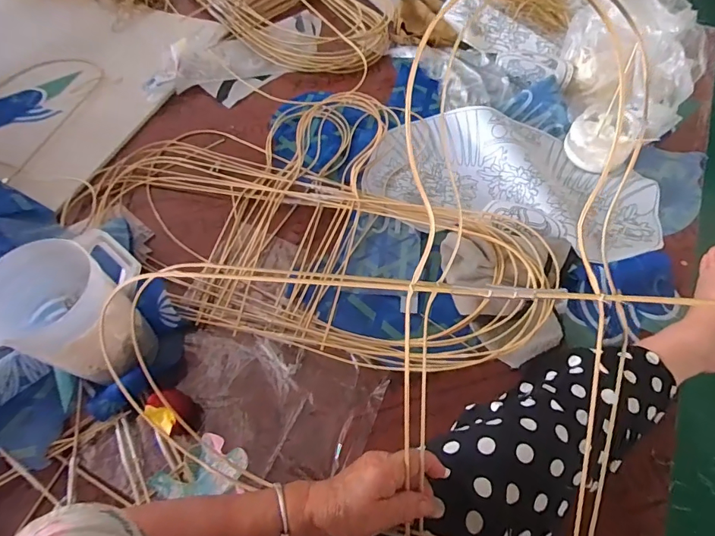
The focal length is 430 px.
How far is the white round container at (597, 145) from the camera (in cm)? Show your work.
Endpoints: (564, 139), (638, 139)
Real size ≈ 14.1 cm
Apparent size = 638 - 564 = 74 px
Depth = focal length · real size / apparent size = 430 · 14.1 / 74 = 81.9 cm
